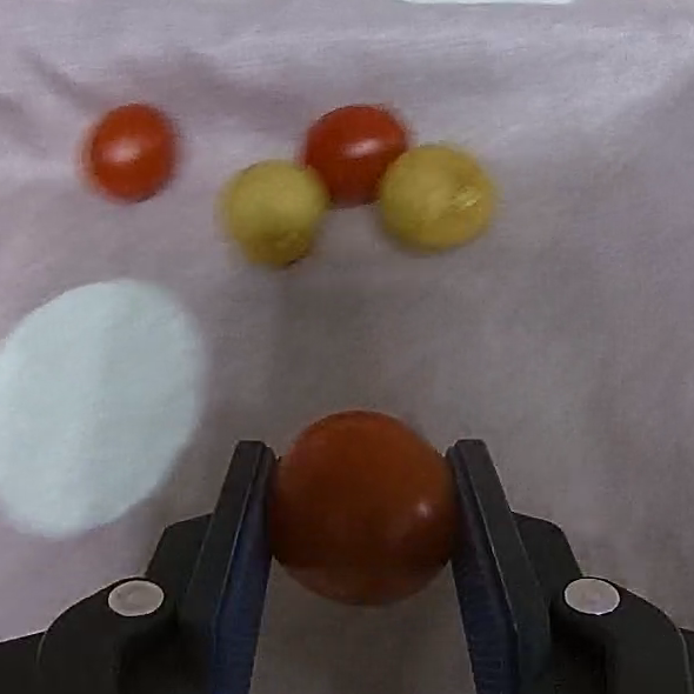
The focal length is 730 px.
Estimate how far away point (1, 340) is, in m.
0.189
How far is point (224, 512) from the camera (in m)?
0.098
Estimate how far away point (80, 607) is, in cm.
7.4
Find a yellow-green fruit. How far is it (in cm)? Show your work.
Pixel: (275, 204)
Opposite edges: (251, 260), (289, 162)
Span in the image = √((289 − 251)² + (260 − 162)²) = 105 px
Physical span ≈ 2.6 cm
Distance from the camera = focal length × physical span / span in the image = 730 × 2.6 / 105 = 18.1 cm
